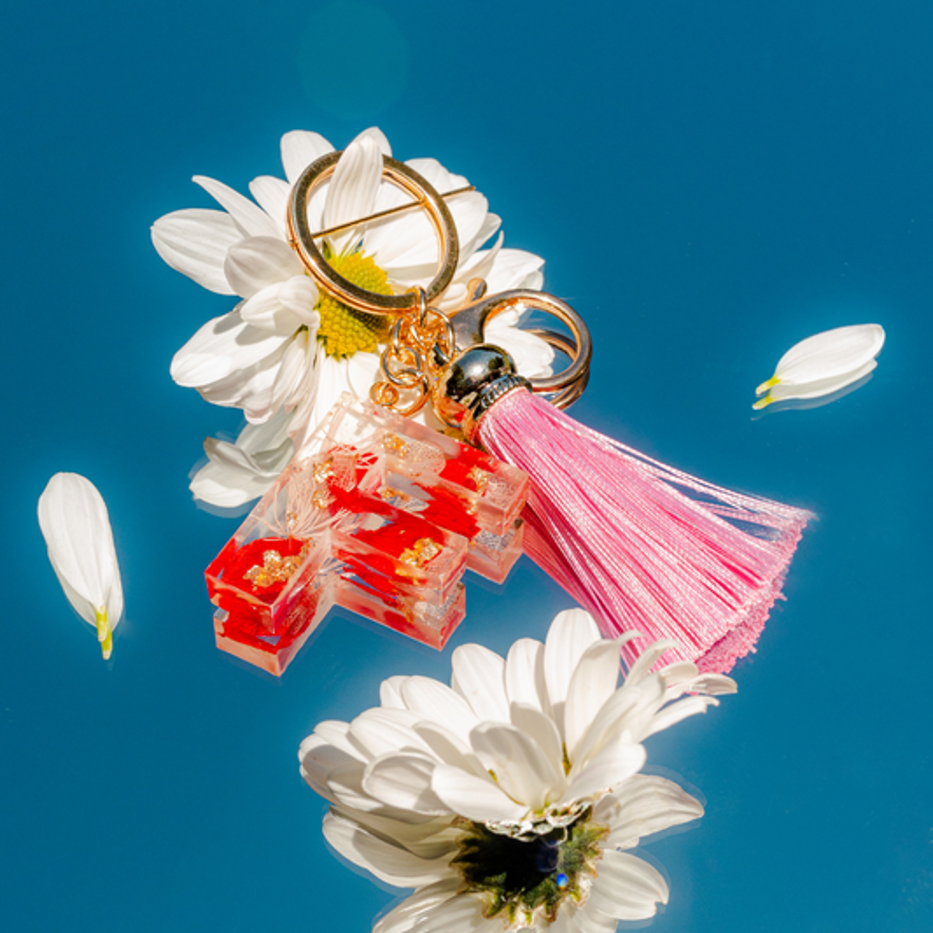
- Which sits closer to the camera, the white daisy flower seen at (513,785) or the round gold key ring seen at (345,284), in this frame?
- the white daisy flower
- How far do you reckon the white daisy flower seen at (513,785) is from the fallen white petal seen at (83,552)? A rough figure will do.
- 10 centimeters
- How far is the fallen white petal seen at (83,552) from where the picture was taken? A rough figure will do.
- 24 centimeters
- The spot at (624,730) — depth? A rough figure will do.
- 19 centimeters
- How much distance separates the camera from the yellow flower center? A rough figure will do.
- 26 centimeters
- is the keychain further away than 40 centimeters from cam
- nope
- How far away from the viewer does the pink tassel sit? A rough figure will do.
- 24 centimeters
